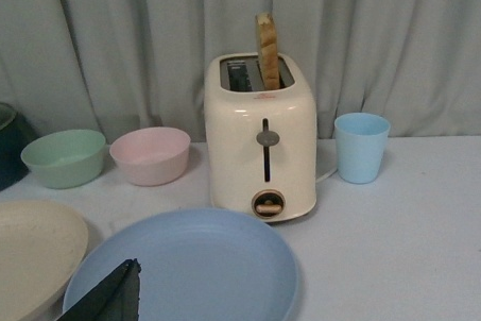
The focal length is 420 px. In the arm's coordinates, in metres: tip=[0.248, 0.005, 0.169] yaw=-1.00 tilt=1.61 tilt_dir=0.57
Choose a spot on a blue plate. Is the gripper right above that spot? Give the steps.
Blue plate: at (187, 290)
Where the gripper would land: below the picture
Error right in the picture ≈ -0.092 m
Error up in the picture ≈ 0.248 m
Picture right, in the arm's axes = (cos(yaw), sin(yaw)) = (cos(-1.00), sin(-1.00)) = (0.540, -0.841)
Picture up, in the arm's axes = (-sin(yaw), cos(yaw)) = (0.841, 0.540)
Move = error right × picture right + error up × picture up = -0.092 × (0.540, -0.841) + 0.248 × (0.841, 0.540) = (0.159, 0.211) m
New position = tip + move = (0.248, 0.005) + (0.159, 0.211) = (0.407, 0.216) m
Length of the move = √(0.159² + 0.211²) = 0.264 m
Lined up (within 0.02 m)? 0.264 ≥ 0.02, so no
